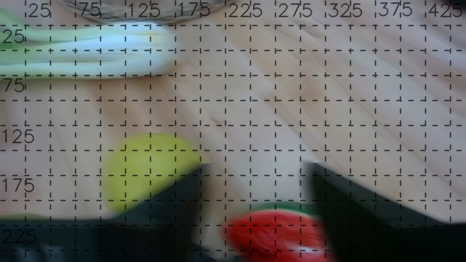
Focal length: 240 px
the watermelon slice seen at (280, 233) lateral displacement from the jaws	right by 2.1 centimeters
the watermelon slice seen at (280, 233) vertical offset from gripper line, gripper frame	down by 7.2 centimeters
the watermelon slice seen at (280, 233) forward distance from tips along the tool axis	3.7 centimeters
